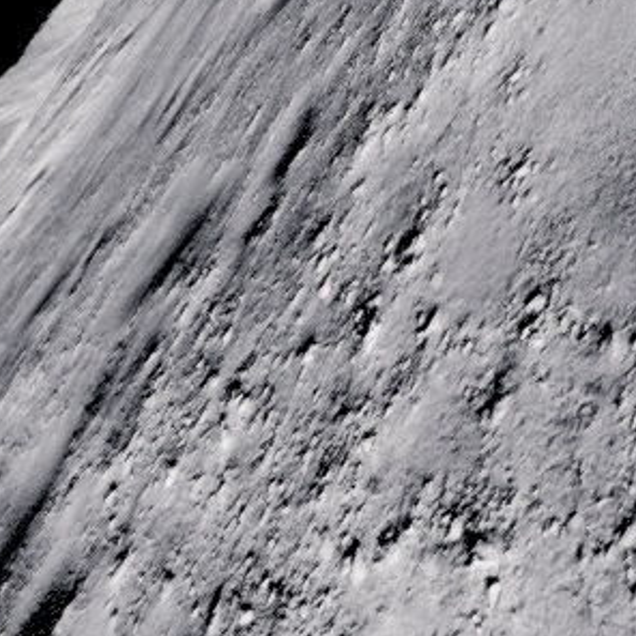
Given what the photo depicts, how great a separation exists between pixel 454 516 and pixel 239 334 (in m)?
1.58

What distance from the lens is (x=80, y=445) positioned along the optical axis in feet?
14.0

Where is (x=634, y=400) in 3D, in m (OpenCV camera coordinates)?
(0.54, 0.14, 1.16)

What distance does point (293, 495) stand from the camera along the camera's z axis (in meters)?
2.06

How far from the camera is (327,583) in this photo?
1.77 m

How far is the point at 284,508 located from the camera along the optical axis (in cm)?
207

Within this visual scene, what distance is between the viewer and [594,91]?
1.51m

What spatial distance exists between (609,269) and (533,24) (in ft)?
3.10

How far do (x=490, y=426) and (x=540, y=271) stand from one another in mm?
343

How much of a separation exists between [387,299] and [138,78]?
11.7m

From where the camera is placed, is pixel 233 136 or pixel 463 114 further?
pixel 233 136

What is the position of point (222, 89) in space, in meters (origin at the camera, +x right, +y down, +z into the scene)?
(-0.79, -1.91, 5.68)

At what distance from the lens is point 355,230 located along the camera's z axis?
7.71 ft

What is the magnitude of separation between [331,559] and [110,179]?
26.4ft

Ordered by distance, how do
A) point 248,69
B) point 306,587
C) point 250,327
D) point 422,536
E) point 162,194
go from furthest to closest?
point 162,194, point 248,69, point 250,327, point 306,587, point 422,536

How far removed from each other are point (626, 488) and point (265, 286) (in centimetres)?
192

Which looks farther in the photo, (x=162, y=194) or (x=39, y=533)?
(x=162, y=194)

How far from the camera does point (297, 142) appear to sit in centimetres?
329

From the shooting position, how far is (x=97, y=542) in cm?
332

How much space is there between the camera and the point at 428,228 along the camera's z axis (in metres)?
1.94

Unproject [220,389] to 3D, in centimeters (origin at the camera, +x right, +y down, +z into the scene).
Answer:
(-35, 24, 283)

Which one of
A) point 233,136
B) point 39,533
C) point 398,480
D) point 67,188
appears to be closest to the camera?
point 398,480
